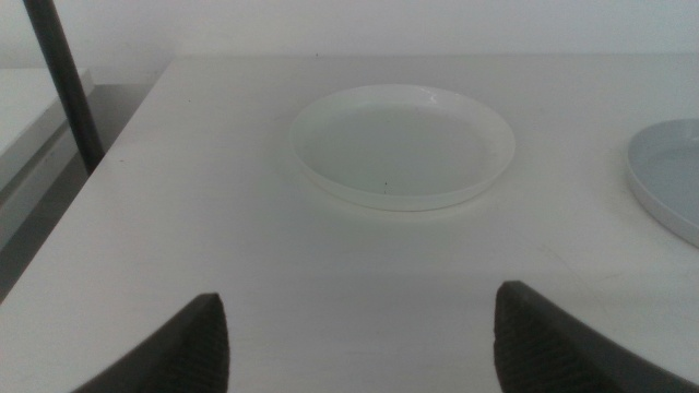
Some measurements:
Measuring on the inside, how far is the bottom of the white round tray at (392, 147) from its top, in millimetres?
15
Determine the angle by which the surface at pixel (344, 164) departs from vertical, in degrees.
89
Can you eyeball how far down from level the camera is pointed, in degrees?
36
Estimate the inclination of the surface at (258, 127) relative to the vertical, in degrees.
90
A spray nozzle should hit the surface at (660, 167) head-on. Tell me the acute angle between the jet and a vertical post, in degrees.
4
